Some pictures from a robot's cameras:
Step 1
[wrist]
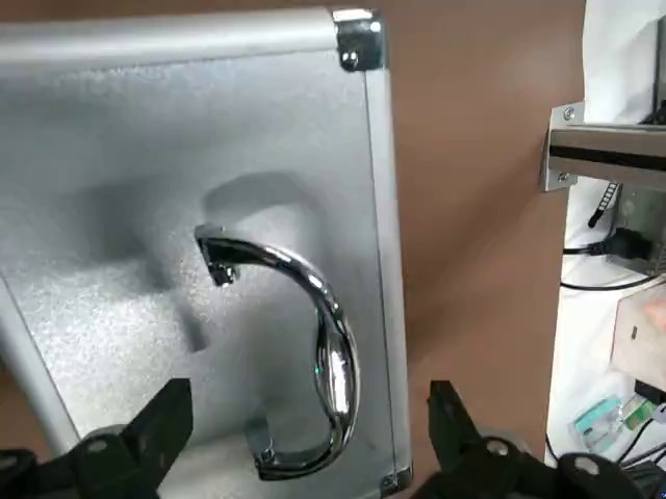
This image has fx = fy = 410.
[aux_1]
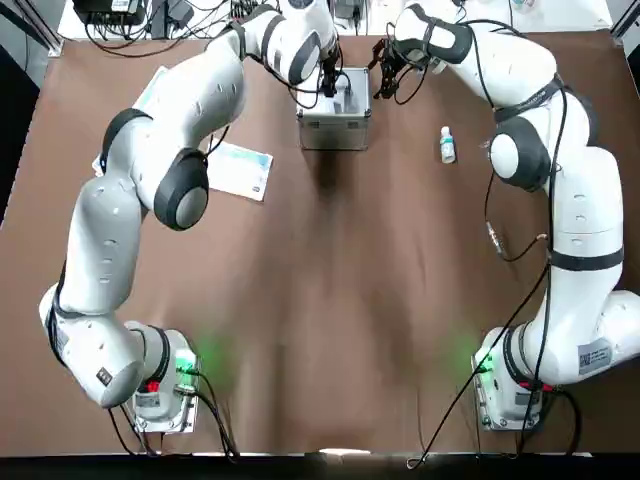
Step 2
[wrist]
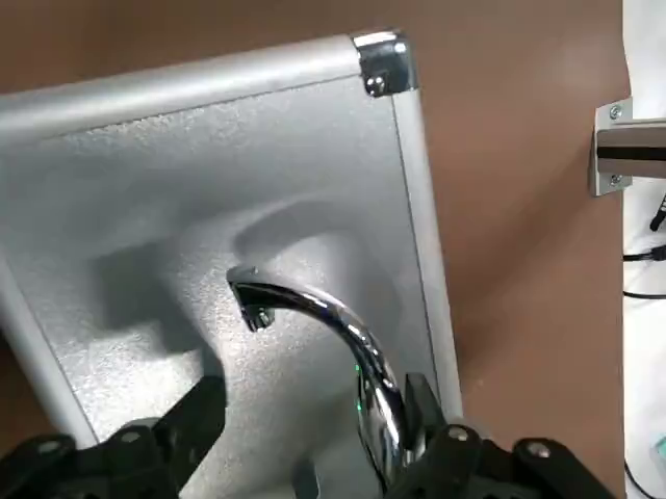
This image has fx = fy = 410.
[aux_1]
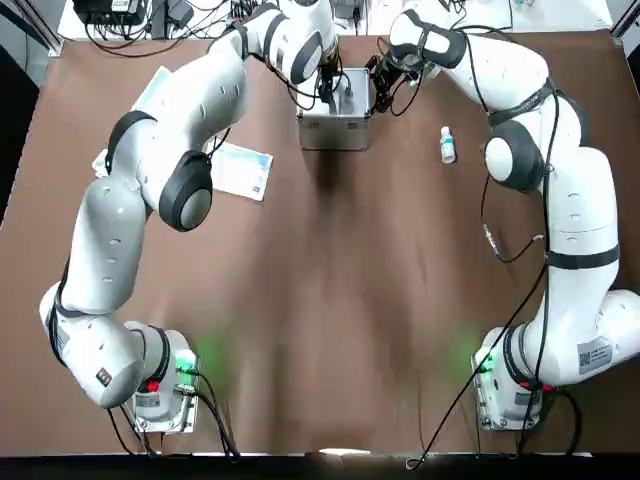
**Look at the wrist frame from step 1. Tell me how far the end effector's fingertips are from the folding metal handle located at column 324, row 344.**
0.6 inches away.

